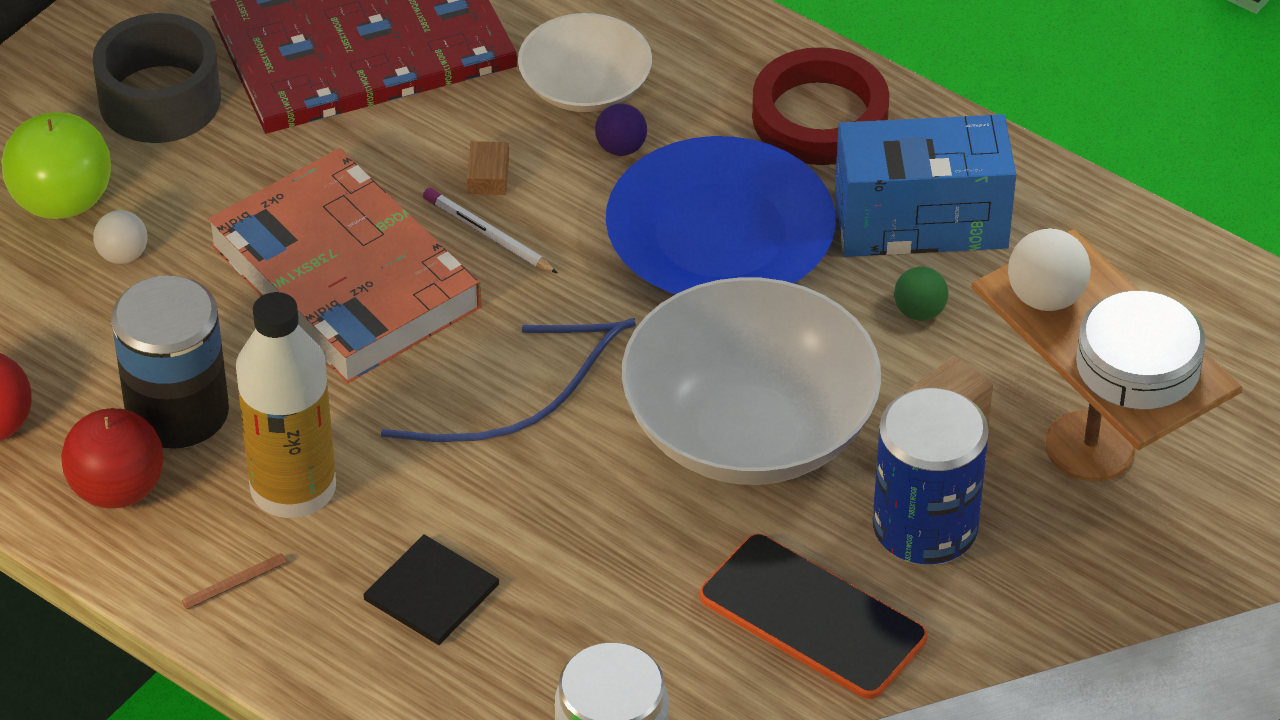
The can seen at x=171, y=359: how wide in metres?

0.07 metres

How long does the can seen at x=171, y=359 measure from end to end in metres?

0.13 metres

How far into the scene is the ball seen at x=120, y=237, counting from the camera in metres?

2.82 metres

Am I right that the ball seen at x=120, y=237 is wider than 0.08 metres?

no

How far away from the viewer does the box seen at x=924, y=185 sit in metres?

2.81 metres

Teleop here, how wide is the box seen at x=924, y=185 so I can set the jaws in metres?

0.13 metres

